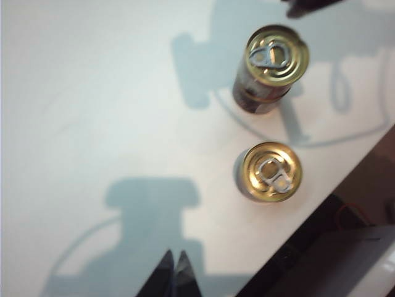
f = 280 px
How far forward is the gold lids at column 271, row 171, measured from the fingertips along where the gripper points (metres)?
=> Approximately 0.146 metres
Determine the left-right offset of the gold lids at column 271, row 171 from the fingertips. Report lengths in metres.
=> 0.070 metres right
